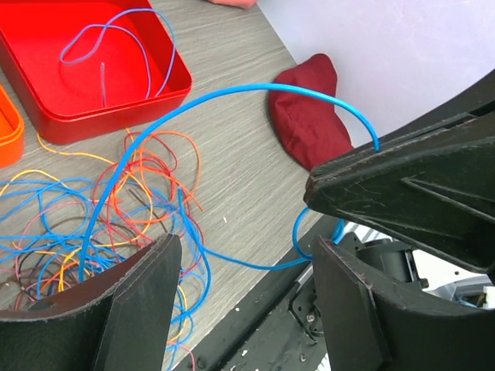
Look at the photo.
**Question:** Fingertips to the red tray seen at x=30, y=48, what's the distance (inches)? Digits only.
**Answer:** 15.8

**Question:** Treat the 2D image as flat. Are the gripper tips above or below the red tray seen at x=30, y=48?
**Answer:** below

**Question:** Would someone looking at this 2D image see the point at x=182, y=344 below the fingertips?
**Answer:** yes

